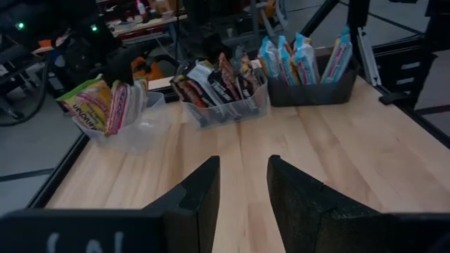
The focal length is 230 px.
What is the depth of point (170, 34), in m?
2.80
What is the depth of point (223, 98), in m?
0.49
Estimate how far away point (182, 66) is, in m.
0.52
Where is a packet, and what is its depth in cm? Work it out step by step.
Location: (341, 55)
Opposite edges: (331, 53), (349, 60)
Apparent size = √((349 - 331)² + (60 - 53)²) = 19 px
Physical size ≈ 3.8 cm
Depth = focal length × physical size / apparent size = 230 × 3.8 / 19 = 46.0 cm
